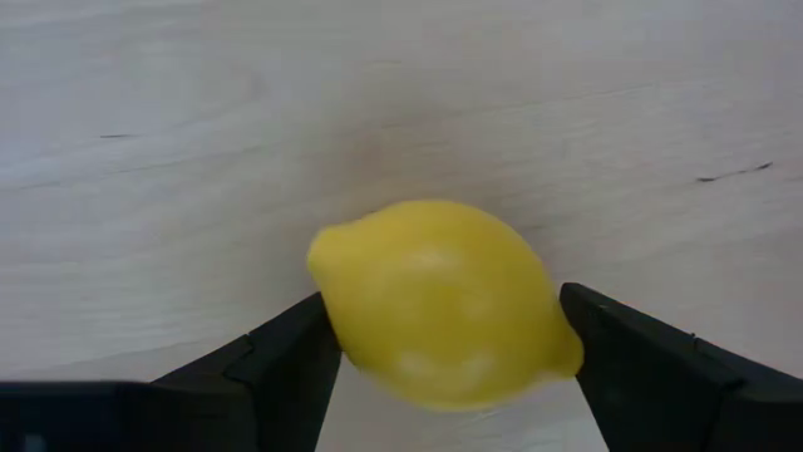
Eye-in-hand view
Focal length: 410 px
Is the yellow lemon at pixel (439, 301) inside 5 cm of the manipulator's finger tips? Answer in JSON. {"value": true}
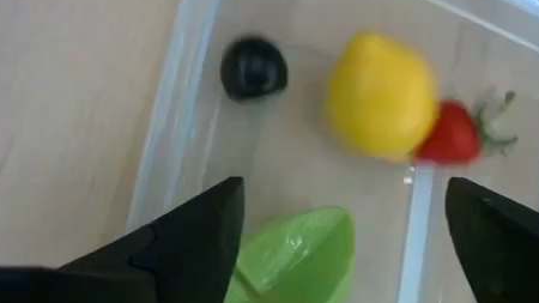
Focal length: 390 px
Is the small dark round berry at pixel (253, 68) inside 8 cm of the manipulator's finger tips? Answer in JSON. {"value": true}
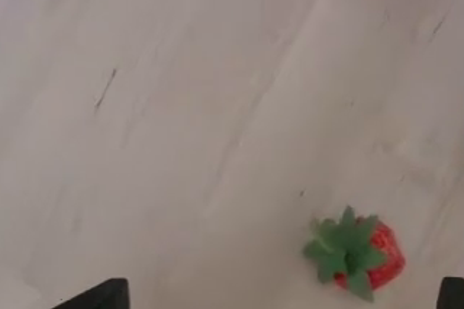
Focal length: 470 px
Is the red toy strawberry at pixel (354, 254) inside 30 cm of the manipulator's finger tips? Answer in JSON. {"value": true}
